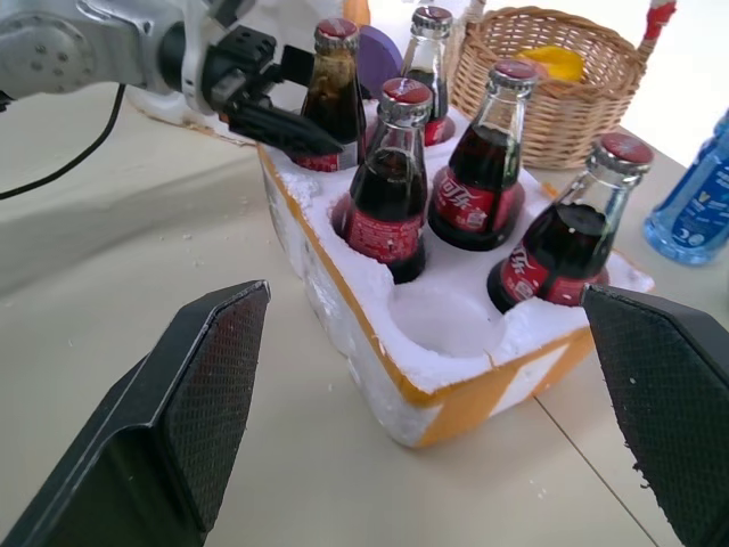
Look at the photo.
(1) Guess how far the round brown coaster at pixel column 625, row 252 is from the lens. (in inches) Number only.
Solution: No round brown coaster in this image.
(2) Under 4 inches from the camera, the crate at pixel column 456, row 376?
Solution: No.
